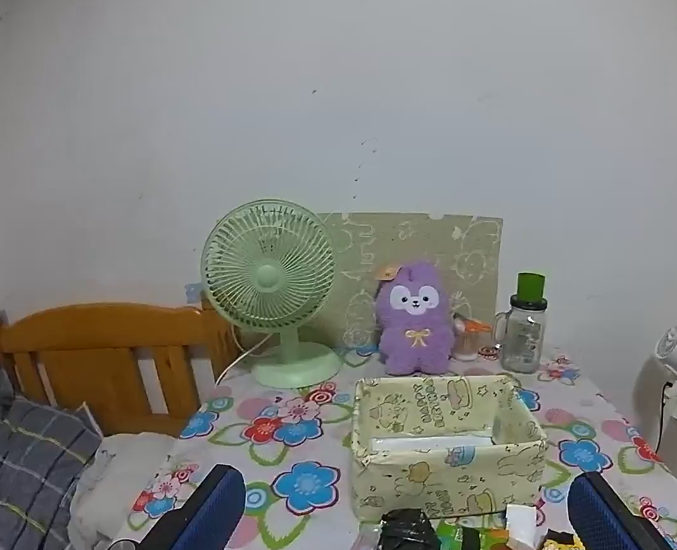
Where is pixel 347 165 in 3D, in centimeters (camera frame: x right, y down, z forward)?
(1.3, -22.0, 76.0)

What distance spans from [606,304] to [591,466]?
1.676 ft

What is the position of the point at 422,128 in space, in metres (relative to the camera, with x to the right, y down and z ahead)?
(0.153, -0.297, 0.729)

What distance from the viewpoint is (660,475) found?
1.075 ft

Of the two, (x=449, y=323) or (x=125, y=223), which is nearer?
(x=449, y=323)

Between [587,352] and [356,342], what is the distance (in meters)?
0.552

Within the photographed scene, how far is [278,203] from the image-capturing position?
0.572 meters

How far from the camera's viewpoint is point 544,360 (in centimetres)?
70.5

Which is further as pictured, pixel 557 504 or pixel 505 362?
pixel 505 362

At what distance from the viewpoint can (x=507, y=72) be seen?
2.235ft

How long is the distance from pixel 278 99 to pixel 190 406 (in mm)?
719

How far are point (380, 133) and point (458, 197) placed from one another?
20.3 cm

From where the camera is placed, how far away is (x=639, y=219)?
2.302 ft

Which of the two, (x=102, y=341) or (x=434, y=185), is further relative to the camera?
(x=102, y=341)

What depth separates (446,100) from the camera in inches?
28.01

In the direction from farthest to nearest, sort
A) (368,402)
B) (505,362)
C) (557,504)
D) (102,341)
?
(102,341), (505,362), (368,402), (557,504)

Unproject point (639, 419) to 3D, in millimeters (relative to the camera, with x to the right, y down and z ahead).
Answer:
(835, 371, 793)

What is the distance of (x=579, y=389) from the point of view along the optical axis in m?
0.578

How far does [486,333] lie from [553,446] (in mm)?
315

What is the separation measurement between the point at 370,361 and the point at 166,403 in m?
0.539

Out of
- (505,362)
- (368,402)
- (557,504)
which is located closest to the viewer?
(557,504)

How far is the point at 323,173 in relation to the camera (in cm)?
76.8

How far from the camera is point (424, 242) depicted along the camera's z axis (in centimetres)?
77.7
